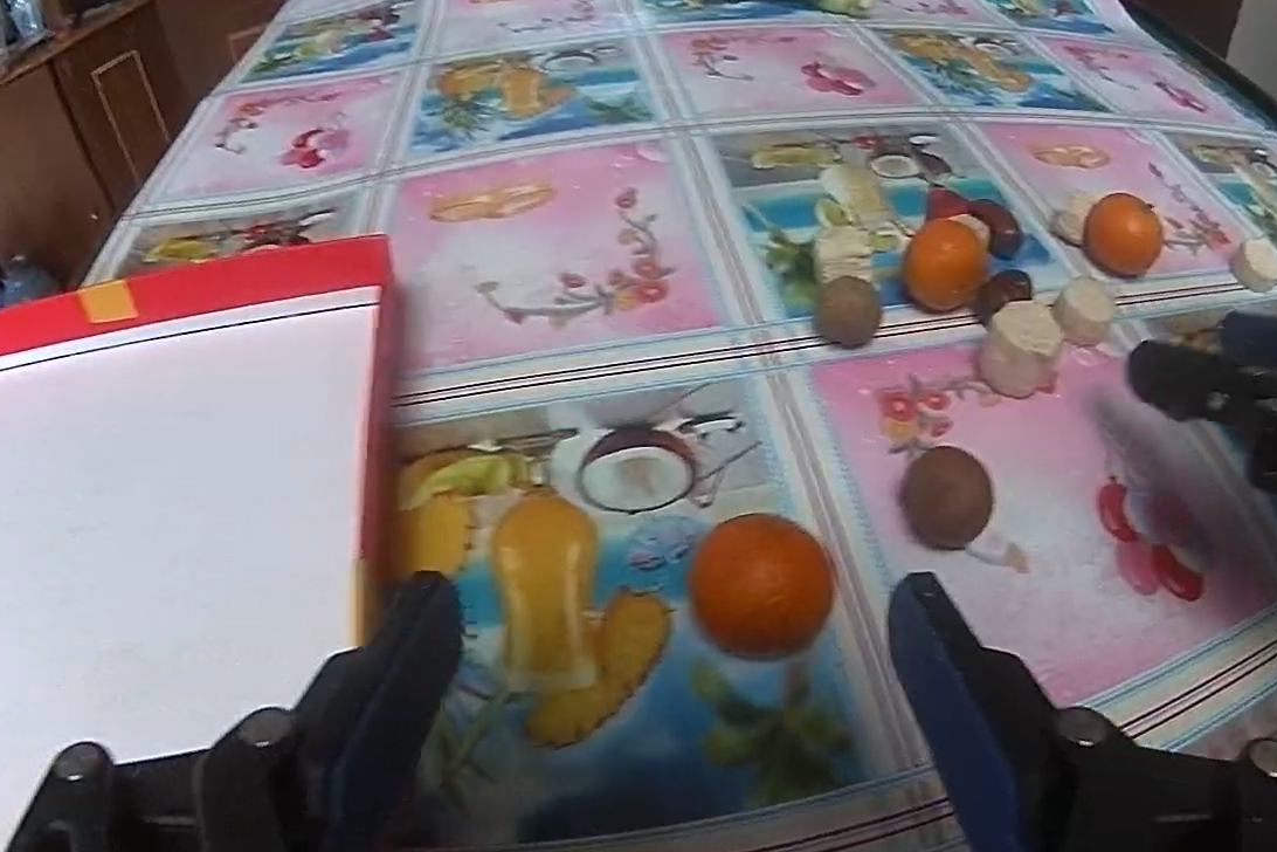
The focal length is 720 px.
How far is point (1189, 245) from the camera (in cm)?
27.6
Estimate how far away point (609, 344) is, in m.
0.234
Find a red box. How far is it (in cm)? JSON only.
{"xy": [99, 569], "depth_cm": 16.2}
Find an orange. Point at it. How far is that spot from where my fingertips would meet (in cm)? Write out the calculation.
Where the fingertips would meet: at (674, 578), depth ≈ 13.1 cm
Orange: at (760, 585), depth ≈ 14.9 cm
Ahead = object depth - fingertip depth = 14.9 - 13.1 = 1.8 cm
Right of the fingertips ≈ 1.8 cm
Down from the fingertips ≈ 0.7 cm
Distance = √(ahead² + right² + down²) = √(1.8² + 1.8² + 0.7²) = 2.6 cm
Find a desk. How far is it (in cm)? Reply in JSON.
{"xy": [567, 88], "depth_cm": 36.7}
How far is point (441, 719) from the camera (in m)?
0.151
